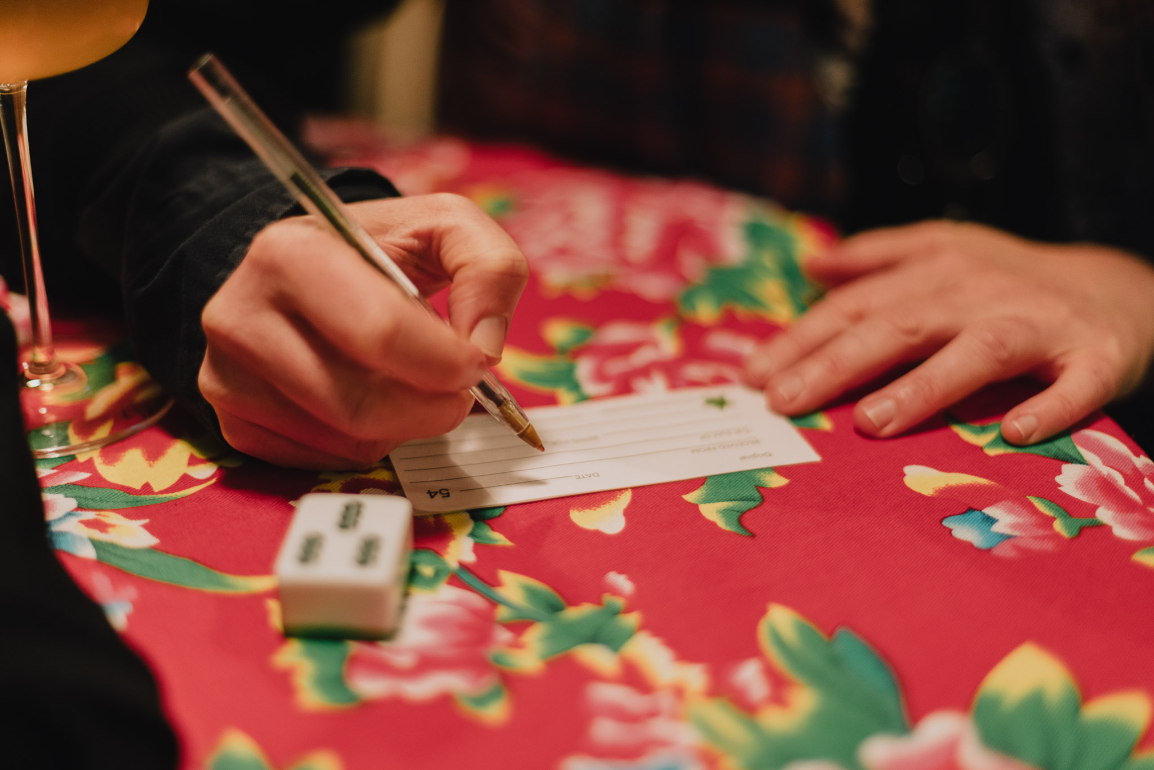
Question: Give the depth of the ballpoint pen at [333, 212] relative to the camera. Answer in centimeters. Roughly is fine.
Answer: Approximately 28 cm.

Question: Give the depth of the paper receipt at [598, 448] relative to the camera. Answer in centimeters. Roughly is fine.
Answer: Approximately 33 cm.

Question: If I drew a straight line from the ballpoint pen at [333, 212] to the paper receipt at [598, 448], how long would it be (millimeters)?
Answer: Approximately 110 mm.

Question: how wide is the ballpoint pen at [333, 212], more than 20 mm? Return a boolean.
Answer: False

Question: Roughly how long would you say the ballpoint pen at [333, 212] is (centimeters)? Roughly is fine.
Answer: Approximately 14 cm.

